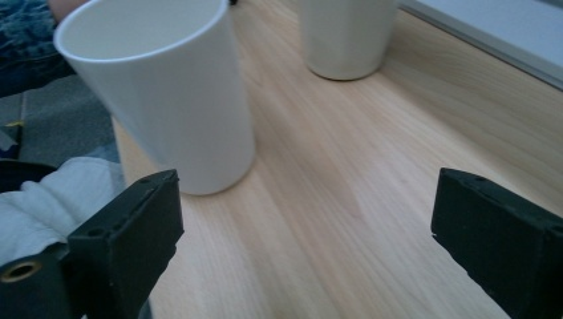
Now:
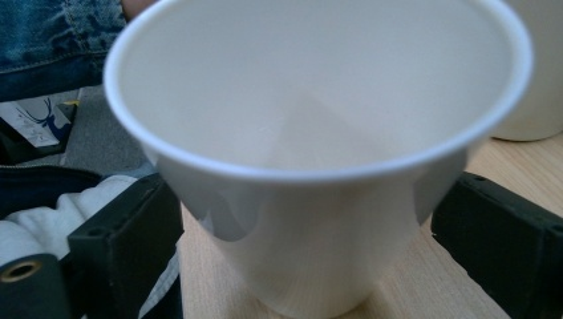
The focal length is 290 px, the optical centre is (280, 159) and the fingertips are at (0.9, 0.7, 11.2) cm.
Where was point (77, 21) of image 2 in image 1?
[16, 34]
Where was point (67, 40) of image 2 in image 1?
[8, 51]
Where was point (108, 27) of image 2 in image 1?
[44, 37]
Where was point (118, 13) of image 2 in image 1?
[51, 25]
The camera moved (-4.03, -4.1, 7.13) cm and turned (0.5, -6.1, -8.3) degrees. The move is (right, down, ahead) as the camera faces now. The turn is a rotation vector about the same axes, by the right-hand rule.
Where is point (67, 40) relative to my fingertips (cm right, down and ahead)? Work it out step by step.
Same point in image 1: (8, 51)
Lens distortion: small
Corrected for the turn = (8, 51) rotated by (-0.5, 6.1, 8.3) degrees = (78, 30)
Disparity in x = 78 - 67 = 11 px
Pixels from centre = 78 - 280 = -202 px
Depth = (focal length * move right - pixels from centre * move ahead) / disparity = (290 * (-4.03) - (-202) * 7.13) / 11 = (-1168.7 - (-1440.26)) / 11 = 271.56 / 11 = 24.7 cm
Right of the camera ~ -18.4 cm
Down from the camera ~ -10.2 cm
Offset = (right, down, depth) - fingertips = (-18.4, -10.2, 24.7) - (0.9, 0.7, 11.2) = (-19.3, -10.9, 13.5) cm
Between the fingers? no
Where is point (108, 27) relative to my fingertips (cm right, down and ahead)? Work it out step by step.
Same point in image 1: (44, 37)
Lens distortion: small
Corrected for the turn = (44, 37) rotated by (-0.5, 6.1, 8.3) degrees = (110, 20)
Disparity in y = 20 - 27 = -7 px, too small to triangulate
Estimated depth ~ 24.7 cm
Right of the camera ~ -14.9 cm
Down from the camera ~ -11.4 cm
Offset = (right, down, depth) - fingertips = (-14.9, -11.4, 24.7) - (0.9, 0.7, 11.2) = (-15.8, -12.1, 13.5) cm
Between the fingers? no
